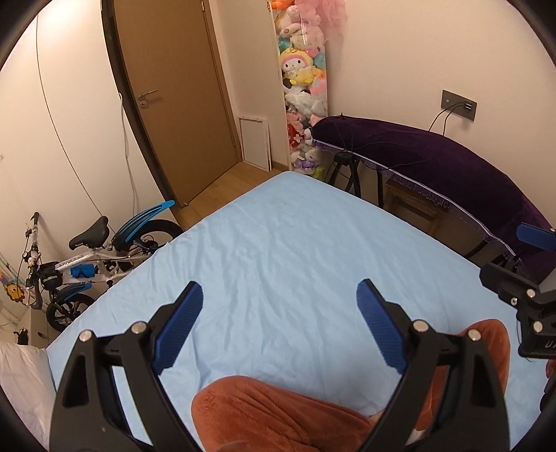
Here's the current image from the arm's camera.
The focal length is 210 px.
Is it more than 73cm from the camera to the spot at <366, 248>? No.
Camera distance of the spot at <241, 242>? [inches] 26in, roughly.
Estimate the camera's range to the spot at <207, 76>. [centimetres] 140cm, roughly.
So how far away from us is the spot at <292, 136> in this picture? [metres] Its depth is about 1.12m.
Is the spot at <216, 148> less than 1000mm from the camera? No.
